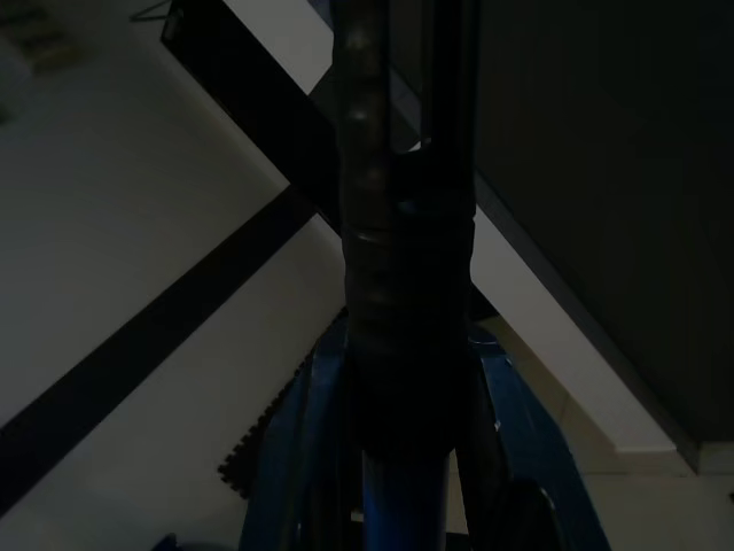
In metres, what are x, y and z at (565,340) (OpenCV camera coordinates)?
(0.424, 0.133, 0.954)

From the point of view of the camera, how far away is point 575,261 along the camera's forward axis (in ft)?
2.927

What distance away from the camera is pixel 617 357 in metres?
0.940

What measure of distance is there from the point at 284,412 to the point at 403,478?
32 millimetres

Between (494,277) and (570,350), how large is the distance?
0.763 feet

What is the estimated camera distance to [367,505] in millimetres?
98

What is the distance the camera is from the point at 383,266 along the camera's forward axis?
72 mm

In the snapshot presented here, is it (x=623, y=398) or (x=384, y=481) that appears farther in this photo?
(x=623, y=398)

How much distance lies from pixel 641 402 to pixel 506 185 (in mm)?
557

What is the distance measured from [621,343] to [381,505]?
100.1 cm

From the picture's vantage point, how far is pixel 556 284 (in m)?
0.907

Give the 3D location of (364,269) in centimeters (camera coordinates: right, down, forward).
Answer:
(0.0, -0.1, 7.4)

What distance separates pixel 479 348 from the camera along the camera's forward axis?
0.083m

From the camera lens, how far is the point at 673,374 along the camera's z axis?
0.934m

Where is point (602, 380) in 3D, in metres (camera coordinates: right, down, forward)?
(0.513, 0.223, 0.971)

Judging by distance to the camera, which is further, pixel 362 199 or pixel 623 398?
pixel 623 398

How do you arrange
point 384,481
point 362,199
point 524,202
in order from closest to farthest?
point 362,199 < point 384,481 < point 524,202

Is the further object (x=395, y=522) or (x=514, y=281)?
(x=514, y=281)

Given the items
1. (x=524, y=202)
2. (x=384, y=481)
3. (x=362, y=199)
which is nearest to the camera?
(x=362, y=199)

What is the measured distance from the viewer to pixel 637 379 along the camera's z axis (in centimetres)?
95.5

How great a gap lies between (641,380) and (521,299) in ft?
1.051

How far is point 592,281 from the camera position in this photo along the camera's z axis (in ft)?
2.956

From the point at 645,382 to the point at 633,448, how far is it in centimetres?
21.7
